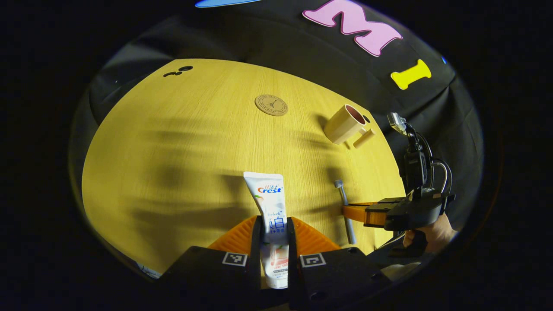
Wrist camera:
1. Hey, which is nearer the camera, pixel <375, 168> or pixel <199, 161>?
pixel <199, 161>
2. Hey, which is nearer the camera, pixel <247, 220> or pixel <178, 74>?
pixel <247, 220>
3. Hey, which is nearer the camera, pixel <191, 225> or pixel <371, 211>?
pixel <191, 225>
4. Estimate the distance from the camera to pixel <187, 107>.
9.4 inches
